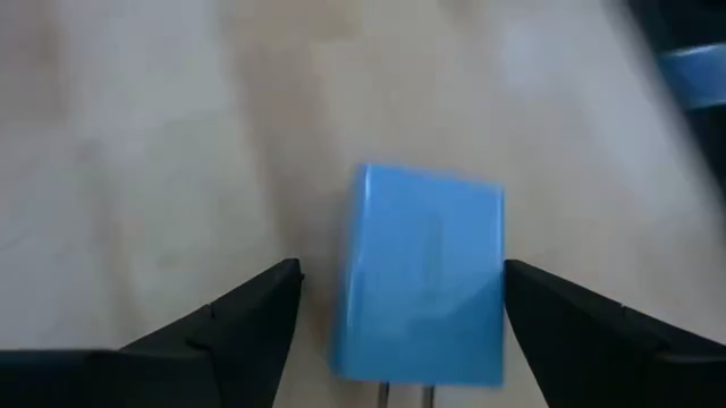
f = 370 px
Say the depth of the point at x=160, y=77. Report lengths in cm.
~11.7 cm.
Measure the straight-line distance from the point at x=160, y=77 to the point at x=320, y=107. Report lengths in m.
~0.052 m.
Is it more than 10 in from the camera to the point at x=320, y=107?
No.
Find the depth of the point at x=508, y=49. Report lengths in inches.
~6.1 in.
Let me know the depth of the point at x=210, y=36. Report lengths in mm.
~124 mm.
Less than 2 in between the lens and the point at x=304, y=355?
No.
